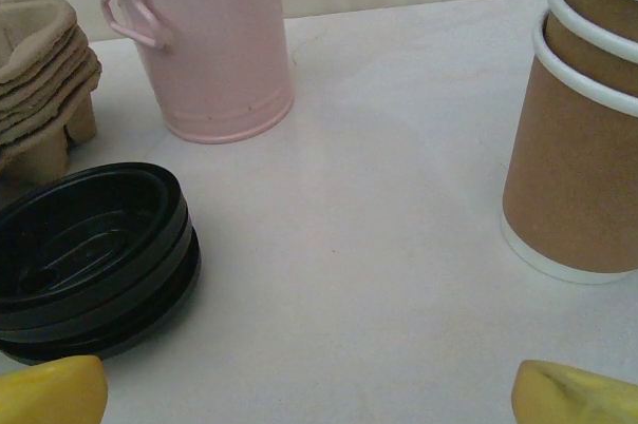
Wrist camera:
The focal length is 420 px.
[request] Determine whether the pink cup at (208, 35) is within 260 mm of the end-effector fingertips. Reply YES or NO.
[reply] YES
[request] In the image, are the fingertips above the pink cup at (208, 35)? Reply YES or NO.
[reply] NO
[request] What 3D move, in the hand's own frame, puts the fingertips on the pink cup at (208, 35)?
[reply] left by 52 mm, up by 67 mm, forward by 164 mm
